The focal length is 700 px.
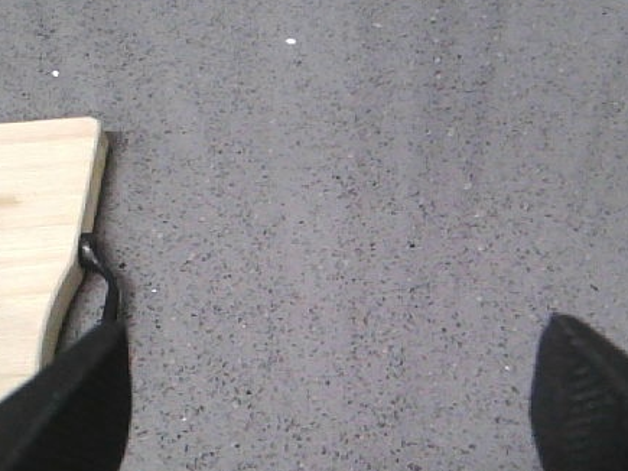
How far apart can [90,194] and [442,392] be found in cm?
20.6

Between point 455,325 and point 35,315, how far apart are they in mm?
191

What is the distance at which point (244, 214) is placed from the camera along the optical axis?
1.242ft

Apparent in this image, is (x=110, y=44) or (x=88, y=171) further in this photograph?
(x=110, y=44)

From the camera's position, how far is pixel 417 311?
336 millimetres

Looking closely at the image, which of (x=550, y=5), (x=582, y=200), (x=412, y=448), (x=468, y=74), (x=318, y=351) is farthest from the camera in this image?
(x=550, y=5)

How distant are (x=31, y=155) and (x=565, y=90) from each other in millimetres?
310

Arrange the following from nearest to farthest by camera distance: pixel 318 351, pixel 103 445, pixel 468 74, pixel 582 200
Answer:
1. pixel 103 445
2. pixel 318 351
3. pixel 582 200
4. pixel 468 74

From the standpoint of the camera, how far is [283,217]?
14.78 inches

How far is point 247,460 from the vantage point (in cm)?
30.2

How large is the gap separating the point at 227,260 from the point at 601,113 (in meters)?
0.23

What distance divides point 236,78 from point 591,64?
223mm

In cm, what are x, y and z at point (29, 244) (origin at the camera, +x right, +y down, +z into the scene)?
(-13.9, 0.4, 35.5)

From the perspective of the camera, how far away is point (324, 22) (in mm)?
474

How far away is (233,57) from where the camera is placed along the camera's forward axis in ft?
1.50

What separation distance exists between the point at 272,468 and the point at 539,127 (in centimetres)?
23.7

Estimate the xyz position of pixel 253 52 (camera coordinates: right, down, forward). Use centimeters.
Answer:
(-4.0, -12.0, 45.9)

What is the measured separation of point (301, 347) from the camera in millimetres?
330

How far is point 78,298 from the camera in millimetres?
354

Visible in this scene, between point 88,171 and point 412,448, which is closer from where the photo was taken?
point 412,448

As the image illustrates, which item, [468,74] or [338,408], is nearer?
[338,408]

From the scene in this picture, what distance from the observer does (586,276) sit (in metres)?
0.34

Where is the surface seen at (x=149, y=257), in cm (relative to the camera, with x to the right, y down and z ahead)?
(-8.4, 1.1, 36.7)
